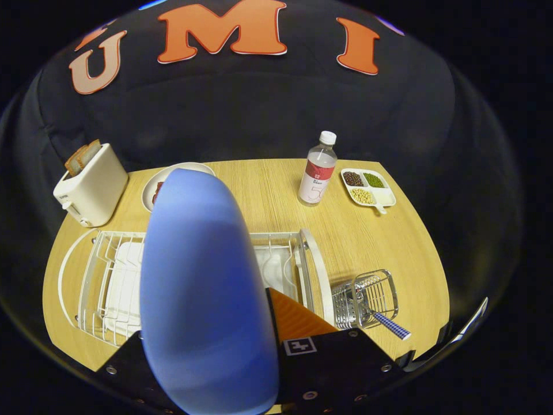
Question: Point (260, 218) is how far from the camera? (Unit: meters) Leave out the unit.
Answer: 0.399

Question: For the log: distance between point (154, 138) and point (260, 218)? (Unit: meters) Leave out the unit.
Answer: 0.457

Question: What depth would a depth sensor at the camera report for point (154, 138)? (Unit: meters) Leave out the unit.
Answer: 0.477

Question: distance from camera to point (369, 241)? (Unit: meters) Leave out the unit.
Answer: 0.377

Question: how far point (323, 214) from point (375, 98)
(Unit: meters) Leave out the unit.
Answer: 0.483

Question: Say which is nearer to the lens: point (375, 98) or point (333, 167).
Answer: point (333, 167)

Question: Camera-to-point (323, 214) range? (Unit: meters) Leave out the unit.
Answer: 0.419

